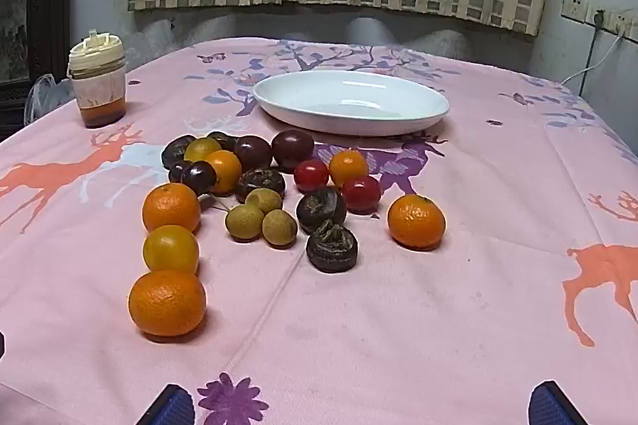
- How wide does the lone mandarin measure? Reply in plain English.
- roughly 44 millimetres
- Say which is more distant from the camera: the lidded jar or the empty white oval dish. Reply in plain English.
- Farther: the empty white oval dish
- Tell me how far into the scene the lone mandarin sits, measured from the camera. Reply in plain English.
- Looks like 293 millimetres.
